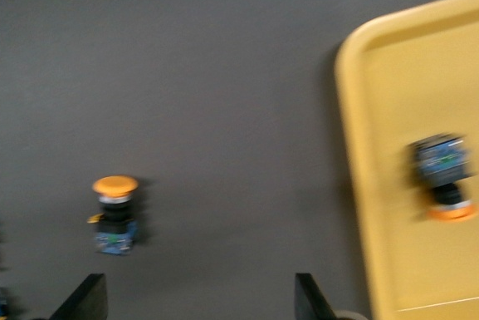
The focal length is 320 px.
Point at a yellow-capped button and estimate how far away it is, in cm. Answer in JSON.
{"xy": [112, 186], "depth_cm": 31.8}
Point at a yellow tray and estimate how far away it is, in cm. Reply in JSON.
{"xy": [408, 66], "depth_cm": 29.0}
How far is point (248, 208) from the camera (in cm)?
34.1
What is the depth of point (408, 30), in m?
0.264
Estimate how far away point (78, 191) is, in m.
0.350
